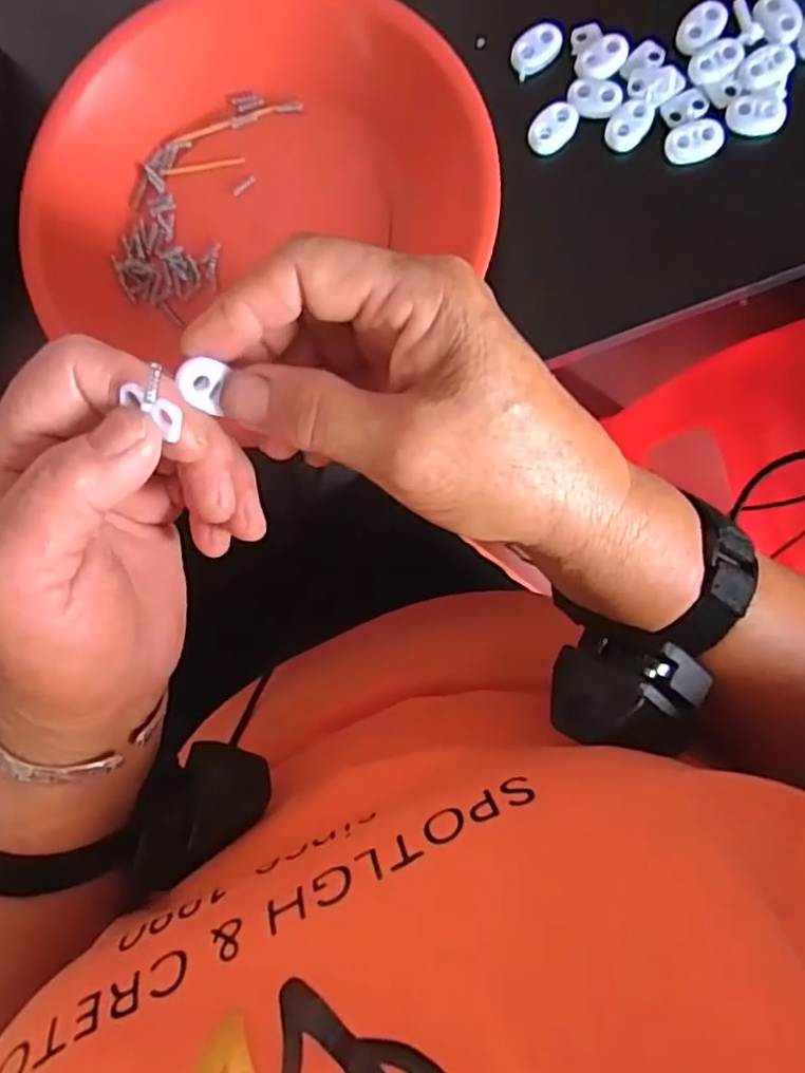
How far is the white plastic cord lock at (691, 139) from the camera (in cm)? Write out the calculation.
Endpoints: (664, 152), (724, 133)
Real span ≈ 2.6 cm
Span in pixels = √((724 - 664)² + (152 - 133)²) = 63 px
Focal length ≈ 710 px
Distance from the camera = focal length · real span / span in pixels = 710 · 2.6 / 63 = 29.3 cm
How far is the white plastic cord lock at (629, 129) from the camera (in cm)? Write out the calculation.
Endpoints: (647, 100), (610, 149)
Real span ≈ 2.6 cm
Span in pixels = √((647 - 610)² + (149 - 100)²) = 61 px
Distance from the camera = focal length · real span / span in pixels = 710 · 2.6 / 61 = 30.3 cm
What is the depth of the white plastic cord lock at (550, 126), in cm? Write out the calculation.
Endpoints: (531, 150), (574, 107)
Real span ≈ 2.5 cm
Span in pixels = √((574 - 531)² + (150 - 107)²) = 61 px
Distance from the camera = focal length · real span / span in pixels = 710 · 2.5 / 61 = 29.1 cm
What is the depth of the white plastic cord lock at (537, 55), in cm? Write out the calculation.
Endpoints: (510, 64), (562, 34)
Real span ≈ 2.6 cm
Span in pixels = √((562 - 510)² + (64 - 34)²) = 60 px
Distance from the camera = focal length · real span / span in pixels = 710 · 2.6 / 60 = 30.8 cm
